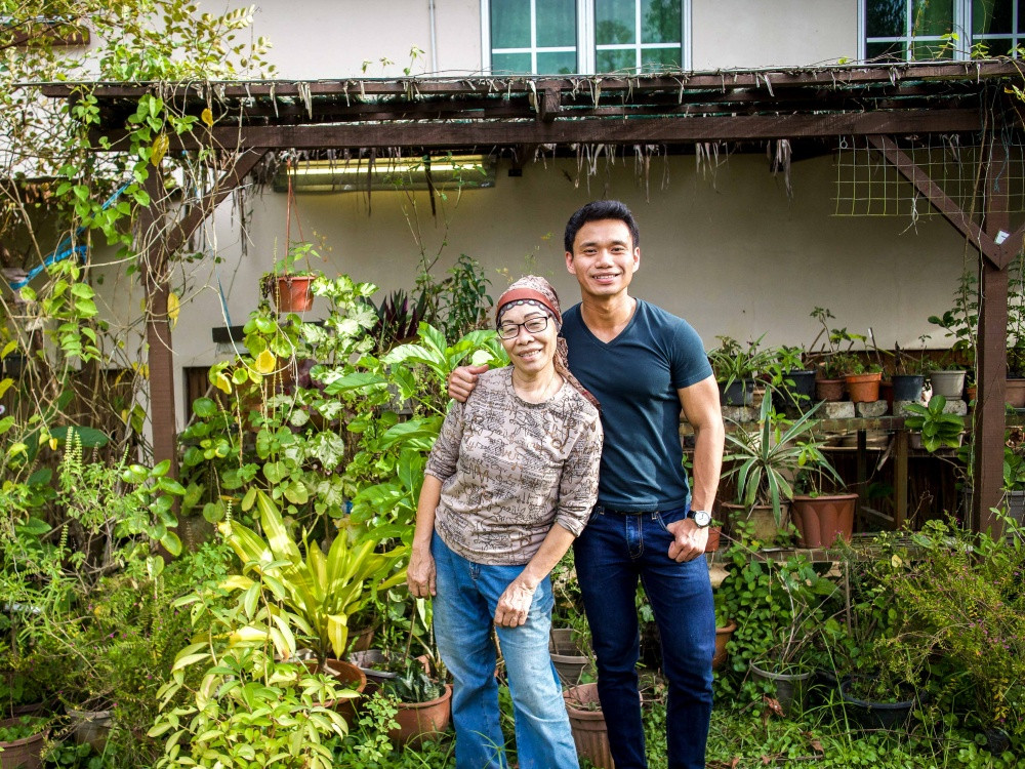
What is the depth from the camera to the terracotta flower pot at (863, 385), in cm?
538.7
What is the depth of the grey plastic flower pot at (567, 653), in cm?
394.7
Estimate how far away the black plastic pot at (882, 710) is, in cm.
379.5
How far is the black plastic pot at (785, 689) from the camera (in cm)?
402.0
